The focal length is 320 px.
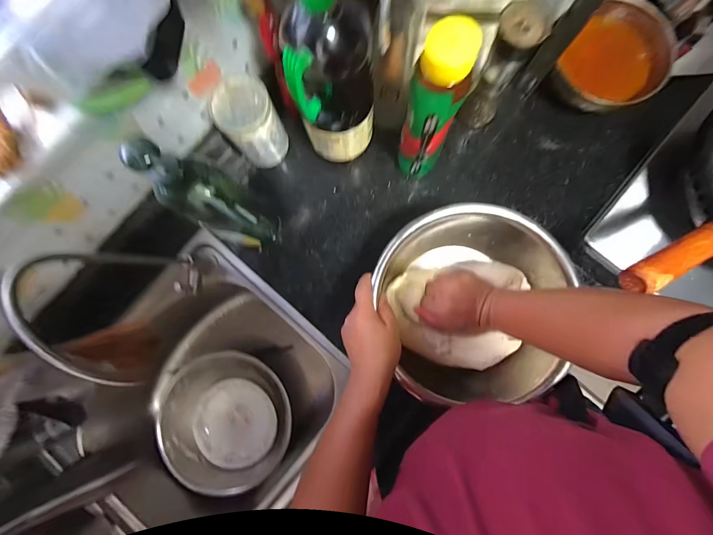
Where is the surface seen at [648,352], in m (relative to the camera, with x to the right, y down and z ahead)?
(0.214, 0.062, 0.237)

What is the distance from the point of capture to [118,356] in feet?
1.279

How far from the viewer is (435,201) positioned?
0.551 metres

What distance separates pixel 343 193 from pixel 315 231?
82 mm

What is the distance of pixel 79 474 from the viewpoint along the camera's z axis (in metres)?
0.341

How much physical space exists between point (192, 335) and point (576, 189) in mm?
815

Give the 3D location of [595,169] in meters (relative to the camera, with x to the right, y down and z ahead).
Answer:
(0.400, -0.164, 0.541)

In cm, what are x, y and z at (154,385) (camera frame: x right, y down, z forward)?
(-44.3, 25.9, 70.8)

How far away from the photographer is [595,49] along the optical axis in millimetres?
511

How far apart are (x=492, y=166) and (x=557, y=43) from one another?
0.586 feet

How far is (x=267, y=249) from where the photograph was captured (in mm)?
553

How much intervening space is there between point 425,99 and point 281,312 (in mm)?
382

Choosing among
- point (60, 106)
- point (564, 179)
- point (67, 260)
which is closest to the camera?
point (60, 106)

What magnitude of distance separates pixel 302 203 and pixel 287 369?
15.72 inches

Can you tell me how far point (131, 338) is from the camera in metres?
0.406

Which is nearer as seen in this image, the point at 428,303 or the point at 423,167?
the point at 428,303

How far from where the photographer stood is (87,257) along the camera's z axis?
50.4 cm

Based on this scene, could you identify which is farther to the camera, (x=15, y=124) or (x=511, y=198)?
(x=511, y=198)

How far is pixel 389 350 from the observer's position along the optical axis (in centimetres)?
38.9

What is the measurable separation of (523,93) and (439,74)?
31.6 cm

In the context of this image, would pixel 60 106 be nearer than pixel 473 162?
Yes

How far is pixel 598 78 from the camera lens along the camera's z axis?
53.4 cm

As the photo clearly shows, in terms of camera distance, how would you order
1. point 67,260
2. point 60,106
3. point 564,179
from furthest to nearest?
point 564,179
point 67,260
point 60,106
